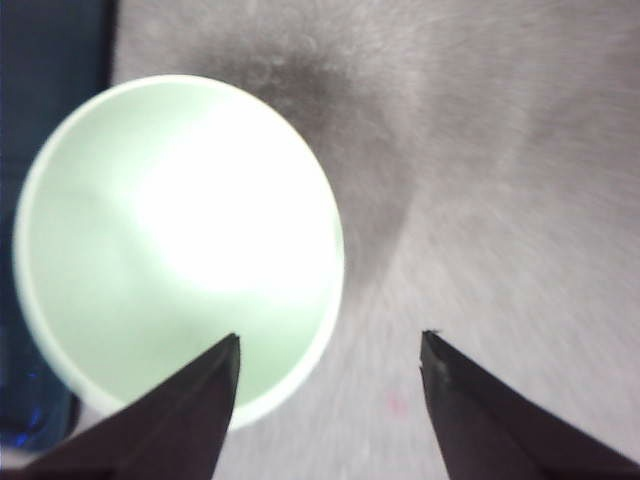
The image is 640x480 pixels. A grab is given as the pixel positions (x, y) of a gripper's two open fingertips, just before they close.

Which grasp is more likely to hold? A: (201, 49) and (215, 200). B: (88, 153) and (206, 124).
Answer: A

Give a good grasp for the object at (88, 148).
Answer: [[105, 89], [187, 190]]

